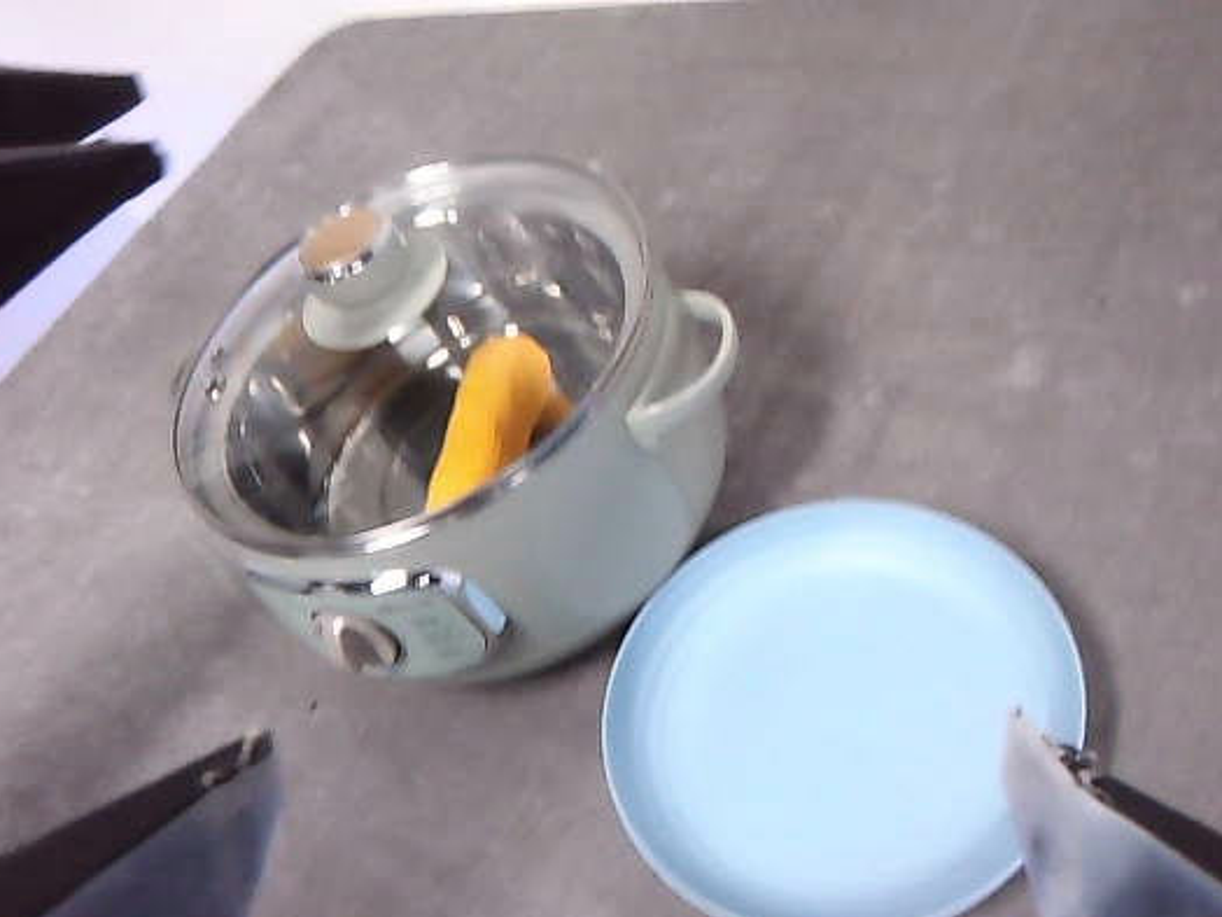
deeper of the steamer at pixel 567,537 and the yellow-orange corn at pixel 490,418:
the yellow-orange corn
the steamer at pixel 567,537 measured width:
22.9 cm
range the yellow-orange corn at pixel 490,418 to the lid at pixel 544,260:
9.1 cm
